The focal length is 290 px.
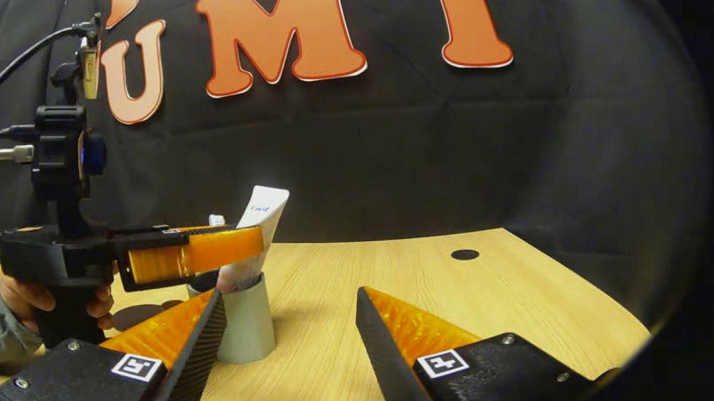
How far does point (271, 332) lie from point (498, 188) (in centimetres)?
53.3

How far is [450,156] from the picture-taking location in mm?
555

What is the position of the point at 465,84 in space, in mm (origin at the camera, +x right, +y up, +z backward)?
(228, 246, -493)

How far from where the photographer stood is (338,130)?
553 millimetres

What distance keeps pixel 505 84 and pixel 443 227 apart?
364 mm

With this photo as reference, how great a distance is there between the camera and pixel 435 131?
538mm

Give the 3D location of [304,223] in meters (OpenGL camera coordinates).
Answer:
(-0.118, -0.060, -0.641)

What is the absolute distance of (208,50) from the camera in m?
0.493

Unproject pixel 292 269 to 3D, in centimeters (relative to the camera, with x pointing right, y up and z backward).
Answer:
(-10.6, -13.7, -47.3)

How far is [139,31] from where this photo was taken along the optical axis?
0.471 meters

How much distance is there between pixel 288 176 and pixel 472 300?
45.8 cm

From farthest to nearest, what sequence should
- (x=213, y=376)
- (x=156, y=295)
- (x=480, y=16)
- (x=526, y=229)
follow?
(x=526, y=229) > (x=480, y=16) > (x=156, y=295) > (x=213, y=376)

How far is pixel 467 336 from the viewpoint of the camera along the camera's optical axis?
0.099 meters

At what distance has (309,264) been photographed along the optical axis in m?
0.498

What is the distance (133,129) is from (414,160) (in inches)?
29.22

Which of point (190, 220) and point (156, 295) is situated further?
point (190, 220)

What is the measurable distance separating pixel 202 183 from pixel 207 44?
15.43 inches

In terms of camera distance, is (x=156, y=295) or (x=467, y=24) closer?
(x=156, y=295)

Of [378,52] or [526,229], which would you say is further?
[526,229]

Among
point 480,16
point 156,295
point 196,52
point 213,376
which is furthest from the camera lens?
point 196,52

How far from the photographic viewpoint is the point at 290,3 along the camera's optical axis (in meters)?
0.440

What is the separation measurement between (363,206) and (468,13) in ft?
1.705

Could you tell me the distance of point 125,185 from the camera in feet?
2.096
